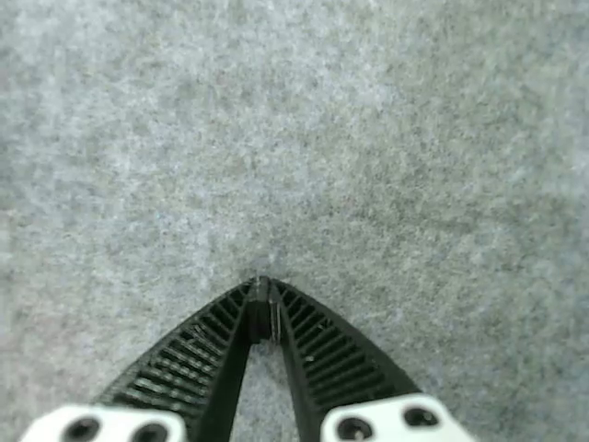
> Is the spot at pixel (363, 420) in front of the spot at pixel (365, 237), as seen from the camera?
yes
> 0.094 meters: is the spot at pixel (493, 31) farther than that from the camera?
yes
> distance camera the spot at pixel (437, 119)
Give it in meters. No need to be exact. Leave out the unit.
0.12
